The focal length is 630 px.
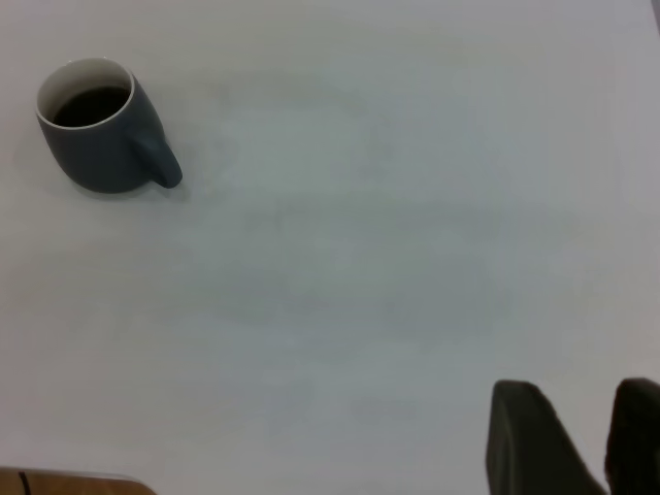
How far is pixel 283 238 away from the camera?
2.014 feet

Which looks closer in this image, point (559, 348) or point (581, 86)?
point (559, 348)

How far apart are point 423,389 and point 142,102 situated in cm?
35.3

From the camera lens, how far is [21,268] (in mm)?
593

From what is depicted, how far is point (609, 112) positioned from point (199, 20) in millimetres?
485

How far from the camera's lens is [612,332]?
57.3 cm

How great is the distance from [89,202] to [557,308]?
463 millimetres

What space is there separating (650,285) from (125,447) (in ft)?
1.62

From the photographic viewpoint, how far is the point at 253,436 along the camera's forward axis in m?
0.52

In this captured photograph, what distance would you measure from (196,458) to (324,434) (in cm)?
10.5

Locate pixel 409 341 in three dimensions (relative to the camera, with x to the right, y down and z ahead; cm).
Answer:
(7.7, 8.0, 56.4)

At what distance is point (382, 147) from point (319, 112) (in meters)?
0.08

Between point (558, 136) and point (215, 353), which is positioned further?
point (558, 136)

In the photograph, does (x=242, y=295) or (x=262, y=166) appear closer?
(x=242, y=295)

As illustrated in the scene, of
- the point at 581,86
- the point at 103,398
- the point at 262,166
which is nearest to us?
the point at 103,398

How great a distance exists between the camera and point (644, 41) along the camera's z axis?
2.468ft

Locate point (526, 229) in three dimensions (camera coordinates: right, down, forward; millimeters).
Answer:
(200, -23, 624)

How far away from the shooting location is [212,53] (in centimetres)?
73.2

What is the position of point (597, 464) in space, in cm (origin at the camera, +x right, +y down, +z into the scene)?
(22.3, 17.3, 51.6)

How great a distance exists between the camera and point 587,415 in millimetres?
536

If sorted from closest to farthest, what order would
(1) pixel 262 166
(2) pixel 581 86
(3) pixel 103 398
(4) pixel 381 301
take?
(3) pixel 103 398 → (4) pixel 381 301 → (1) pixel 262 166 → (2) pixel 581 86

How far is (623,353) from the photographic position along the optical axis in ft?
1.85

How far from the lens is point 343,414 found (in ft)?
1.75
